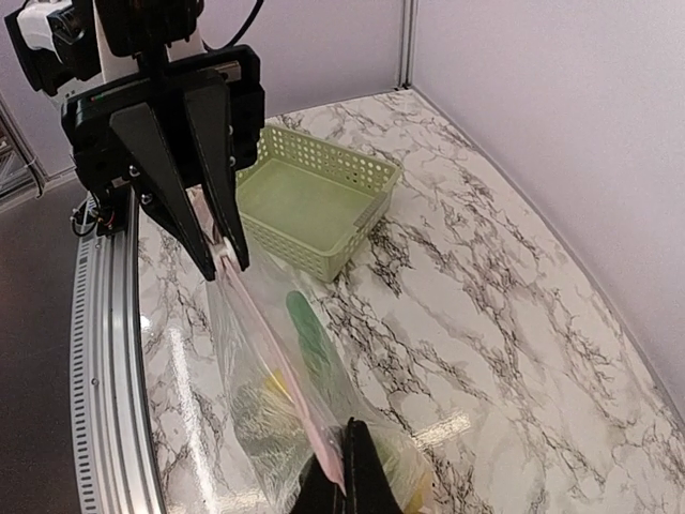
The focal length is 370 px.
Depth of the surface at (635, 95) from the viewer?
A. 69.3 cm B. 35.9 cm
B
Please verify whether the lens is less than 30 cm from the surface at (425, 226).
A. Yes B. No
B
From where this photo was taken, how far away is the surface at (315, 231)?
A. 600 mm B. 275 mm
A
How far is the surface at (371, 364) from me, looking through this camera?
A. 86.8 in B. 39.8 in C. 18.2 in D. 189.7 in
C
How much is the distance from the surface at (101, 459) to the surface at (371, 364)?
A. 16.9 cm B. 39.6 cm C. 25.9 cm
B
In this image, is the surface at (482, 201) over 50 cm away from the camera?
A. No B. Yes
B
